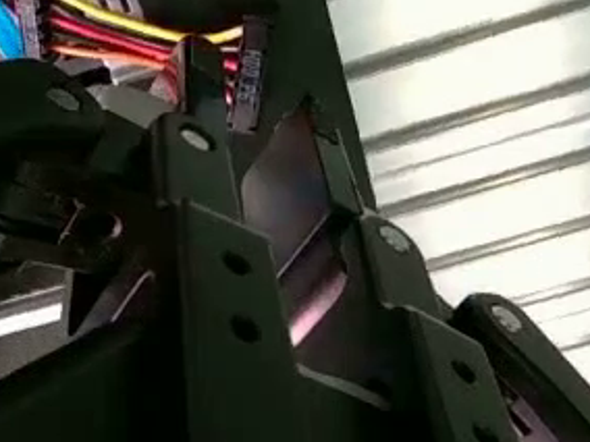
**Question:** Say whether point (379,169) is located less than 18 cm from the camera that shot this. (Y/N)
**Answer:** N

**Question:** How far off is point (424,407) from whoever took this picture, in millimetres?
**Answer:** 90 mm

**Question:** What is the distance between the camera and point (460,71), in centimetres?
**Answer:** 37.6 cm

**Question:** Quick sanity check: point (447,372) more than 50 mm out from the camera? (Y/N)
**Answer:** Y

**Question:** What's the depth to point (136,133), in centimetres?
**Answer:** 11.6 cm

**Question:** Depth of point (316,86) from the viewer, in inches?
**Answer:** 7.0 in

